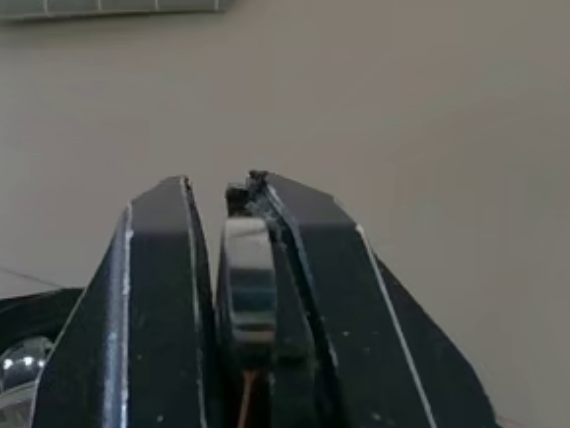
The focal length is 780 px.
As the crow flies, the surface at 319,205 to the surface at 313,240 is 0.7 centimeters.
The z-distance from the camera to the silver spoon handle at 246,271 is 6.7 centimeters.
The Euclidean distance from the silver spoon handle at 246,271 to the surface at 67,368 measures 1.7 centimeters.
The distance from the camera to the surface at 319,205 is 8.3 centimeters.
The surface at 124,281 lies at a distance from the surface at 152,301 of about 0.4 centimeters.
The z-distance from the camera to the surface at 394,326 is 7.0 centimeters.
